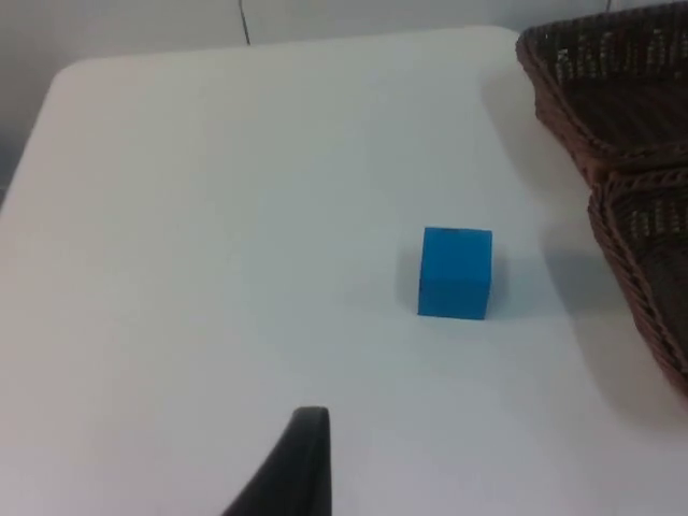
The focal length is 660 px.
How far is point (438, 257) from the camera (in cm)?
46.8
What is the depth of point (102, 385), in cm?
47.4
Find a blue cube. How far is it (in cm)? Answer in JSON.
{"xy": [455, 272], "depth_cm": 45.8}
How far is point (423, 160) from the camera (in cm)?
60.4
